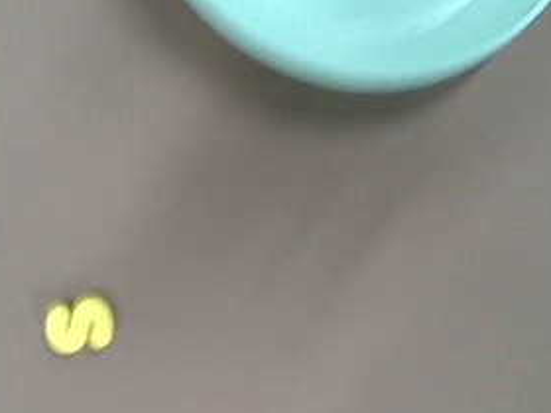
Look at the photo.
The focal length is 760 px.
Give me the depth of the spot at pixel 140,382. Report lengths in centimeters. About 30.6 cm
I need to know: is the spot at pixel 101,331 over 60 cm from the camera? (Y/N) N
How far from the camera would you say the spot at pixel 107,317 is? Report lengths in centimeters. About 29.1 cm
